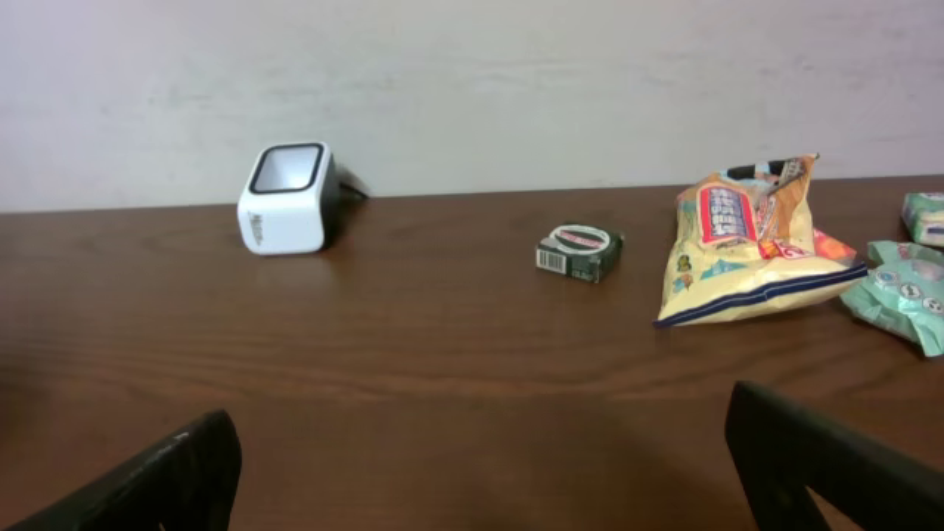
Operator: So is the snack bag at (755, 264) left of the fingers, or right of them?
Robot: right
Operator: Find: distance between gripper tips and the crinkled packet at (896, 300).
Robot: 38.0 cm
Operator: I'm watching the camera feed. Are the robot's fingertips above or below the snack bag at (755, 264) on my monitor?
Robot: below
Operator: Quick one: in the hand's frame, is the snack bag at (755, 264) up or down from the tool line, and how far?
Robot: 7.4 cm down
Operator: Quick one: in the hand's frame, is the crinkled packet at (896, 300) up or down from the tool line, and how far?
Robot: 8.9 cm down
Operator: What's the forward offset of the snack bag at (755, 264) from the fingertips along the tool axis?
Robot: 24.6 cm
